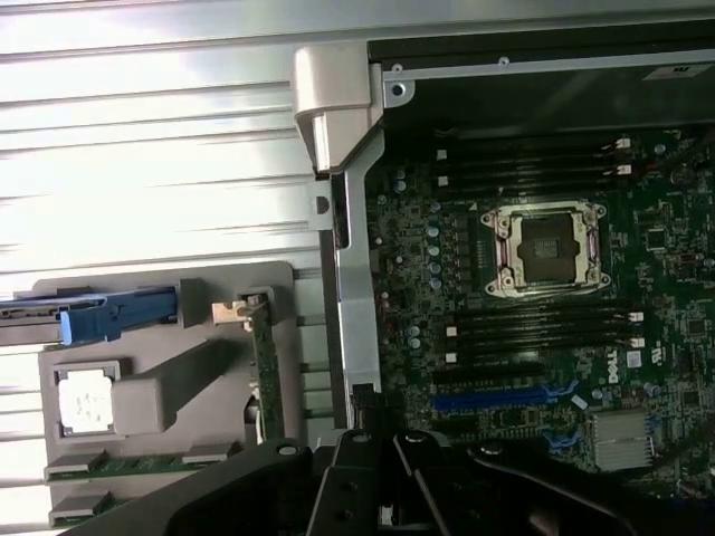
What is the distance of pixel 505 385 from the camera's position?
0.357 meters

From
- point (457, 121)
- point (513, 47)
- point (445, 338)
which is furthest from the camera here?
point (445, 338)

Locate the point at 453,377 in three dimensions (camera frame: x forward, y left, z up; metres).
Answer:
(0.354, -0.078, -0.084)

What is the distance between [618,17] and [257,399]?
0.416 m

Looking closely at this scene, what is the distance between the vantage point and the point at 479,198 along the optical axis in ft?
1.159

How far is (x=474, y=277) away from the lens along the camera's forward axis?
0.355m

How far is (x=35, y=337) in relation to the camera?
21.7 centimetres

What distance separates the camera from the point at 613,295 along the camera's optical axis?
35.7 cm

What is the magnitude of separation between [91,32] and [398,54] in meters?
0.308

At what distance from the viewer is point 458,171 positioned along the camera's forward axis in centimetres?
34.9

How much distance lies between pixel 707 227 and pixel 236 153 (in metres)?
0.395

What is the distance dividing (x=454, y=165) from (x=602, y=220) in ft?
0.428

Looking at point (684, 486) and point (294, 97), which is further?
point (684, 486)

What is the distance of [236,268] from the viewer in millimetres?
365

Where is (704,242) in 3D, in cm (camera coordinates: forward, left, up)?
(35.8, -28.7, 2.5)

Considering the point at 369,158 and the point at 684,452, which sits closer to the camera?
the point at 369,158

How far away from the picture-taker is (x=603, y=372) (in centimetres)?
35.9

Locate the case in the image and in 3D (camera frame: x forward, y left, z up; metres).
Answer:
(352, 280), at (0.212, 0.002, -0.004)
